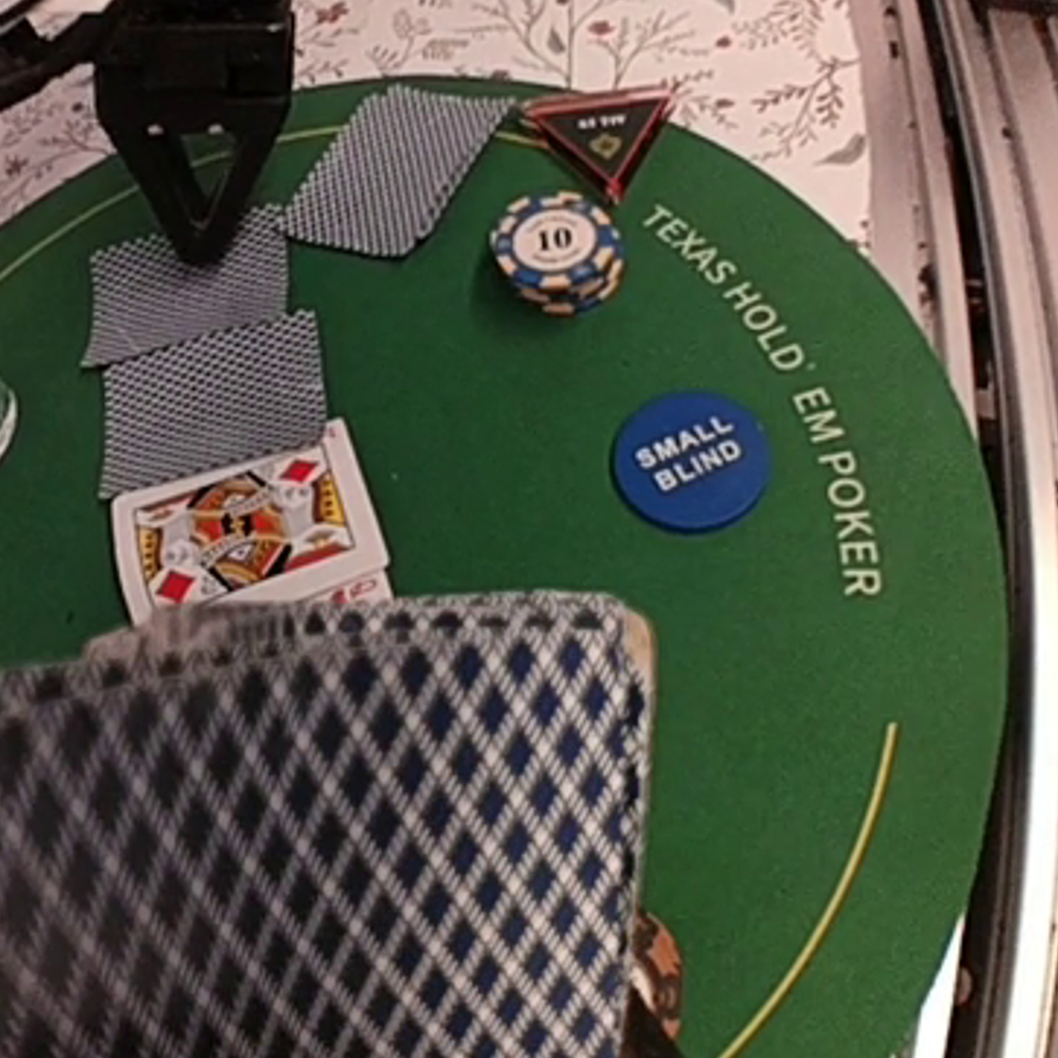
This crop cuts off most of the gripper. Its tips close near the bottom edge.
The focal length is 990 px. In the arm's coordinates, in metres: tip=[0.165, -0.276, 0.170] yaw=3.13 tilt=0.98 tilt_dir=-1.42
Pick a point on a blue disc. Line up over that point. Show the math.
Blue disc: pixel (689, 461)
Going straight down, the gripper lands at: (403, 1015)
Error right in the picture ~ 0.051 m
Error up in the picture ~ 0.155 m
Picture right, in the arm's axes = (cos(yaw), sin(yaw)) = (cos(3.13), sin(3.13)) = (-1.000, 0.012)
Picture up, in the arm's axes = (-sin(yaw), cos(yaw)) = (-0.012, -1.000)
Move = error right * picture right + error up * picture up = 0.051 * (-1.000, 0.012) + 0.155 * (-0.012, -1.000) = (-0.053, -0.154) m
New position = tip + move = (0.165, -0.276) + (-0.053, -0.154) = (0.112, -0.430) m
Length of the move = sqrt((-0.053)**2 + (-0.154)**2) = 0.163 m
Lined up already (within 0.02 m)? 0.163 >= 0.02, so no
